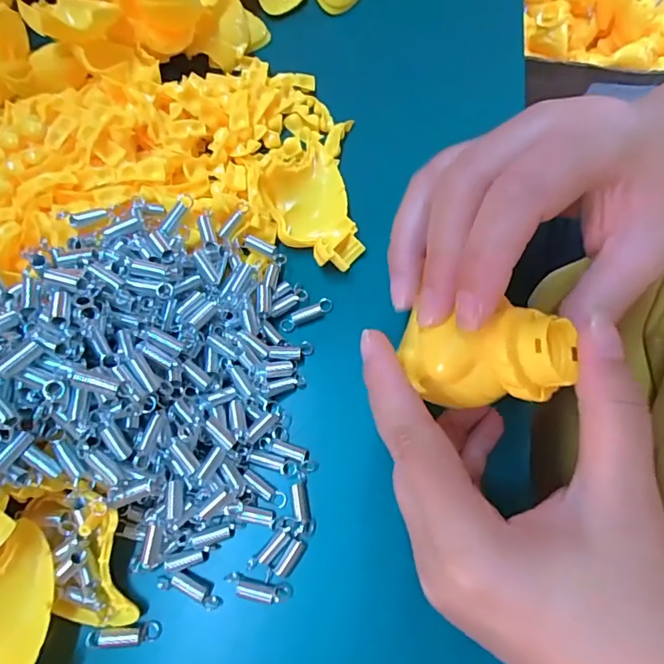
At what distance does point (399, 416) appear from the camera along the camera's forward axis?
172mm

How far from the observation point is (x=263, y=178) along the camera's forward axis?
0.241 m

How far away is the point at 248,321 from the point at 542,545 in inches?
5.86

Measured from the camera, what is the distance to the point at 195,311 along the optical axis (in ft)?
0.723

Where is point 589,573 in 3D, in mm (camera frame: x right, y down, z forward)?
(78, 73, 147)

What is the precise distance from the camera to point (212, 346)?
224mm

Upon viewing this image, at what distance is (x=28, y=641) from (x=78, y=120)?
23.1cm

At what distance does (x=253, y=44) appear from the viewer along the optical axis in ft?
1.001

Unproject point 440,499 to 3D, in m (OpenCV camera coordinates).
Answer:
(0.036, 0.055, 0.159)

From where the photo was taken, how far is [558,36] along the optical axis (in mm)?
698

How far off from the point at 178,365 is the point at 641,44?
0.824m

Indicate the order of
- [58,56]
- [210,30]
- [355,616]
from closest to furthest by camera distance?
1. [58,56]
2. [210,30]
3. [355,616]

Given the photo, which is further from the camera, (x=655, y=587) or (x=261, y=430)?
(x=261, y=430)

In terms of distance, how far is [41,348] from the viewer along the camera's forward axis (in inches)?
7.03

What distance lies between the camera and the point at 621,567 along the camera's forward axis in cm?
14.7

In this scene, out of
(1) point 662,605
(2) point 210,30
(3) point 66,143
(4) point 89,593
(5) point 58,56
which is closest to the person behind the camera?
(1) point 662,605

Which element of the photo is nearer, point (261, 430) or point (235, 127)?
point (261, 430)

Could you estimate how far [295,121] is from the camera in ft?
0.935

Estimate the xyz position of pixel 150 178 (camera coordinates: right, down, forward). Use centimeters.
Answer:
(-9.1, -7.7, 24.3)

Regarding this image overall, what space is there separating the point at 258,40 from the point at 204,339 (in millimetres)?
207

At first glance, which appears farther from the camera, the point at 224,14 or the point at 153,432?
the point at 224,14

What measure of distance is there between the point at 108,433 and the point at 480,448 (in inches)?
6.12

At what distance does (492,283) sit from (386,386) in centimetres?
5.3
